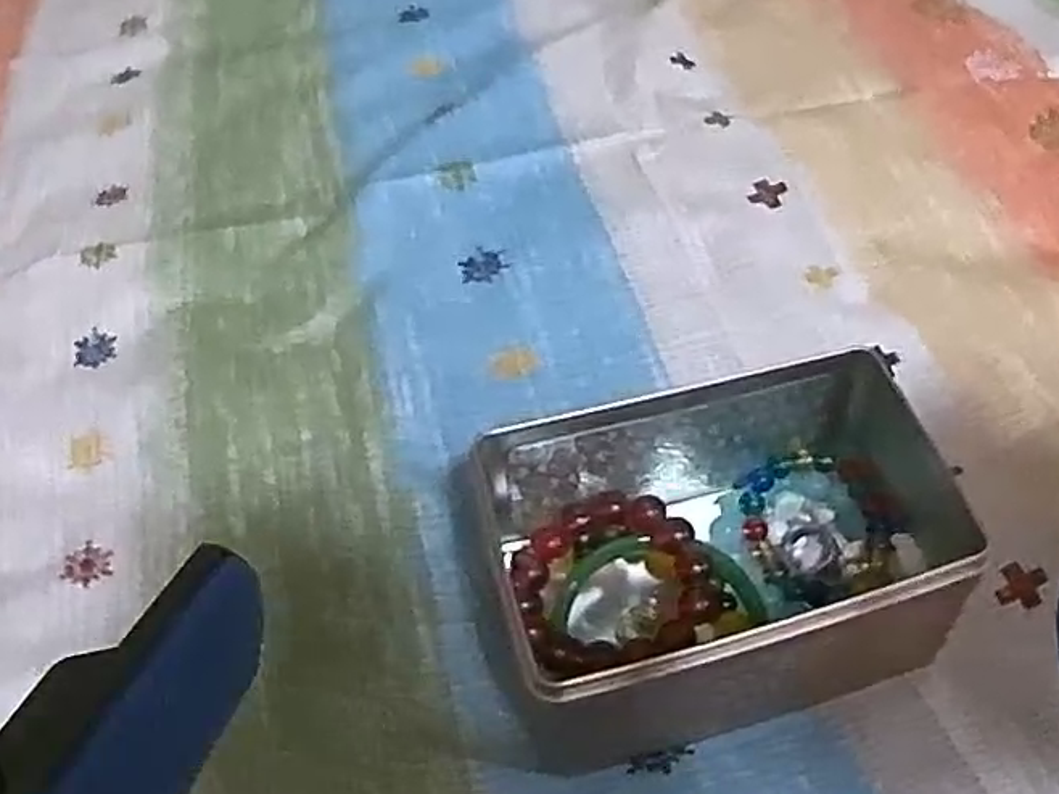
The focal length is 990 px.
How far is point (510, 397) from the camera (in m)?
0.40
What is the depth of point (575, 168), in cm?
49.4
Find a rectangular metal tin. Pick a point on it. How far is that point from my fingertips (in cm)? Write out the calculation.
Where the fingertips would meet: at (656, 542), depth ≈ 13.1 cm
Rectangular metal tin: at (755, 664), depth ≈ 26.8 cm
Forward = object depth - fingertip depth = 26.8 - 13.1 = 13.7 cm
Right of the fingertips ≈ 2.8 cm
Down from the fingertips ≈ 7.4 cm
Straight-line distance = √(forward² + right² + down²) = √(13.7² + 2.8² + 7.4²) = 15.8 cm
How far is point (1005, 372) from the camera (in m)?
0.41
